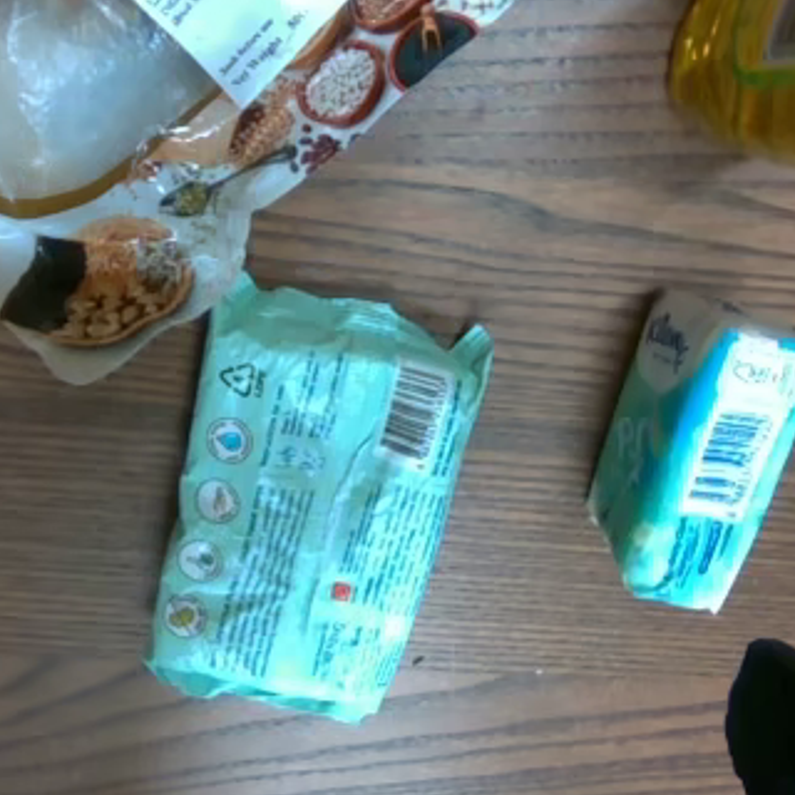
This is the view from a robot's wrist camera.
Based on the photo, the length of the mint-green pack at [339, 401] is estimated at 12.4 centimetres.
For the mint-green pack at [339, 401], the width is 7.5 centimetres.
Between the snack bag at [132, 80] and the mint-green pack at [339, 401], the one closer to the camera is the snack bag.
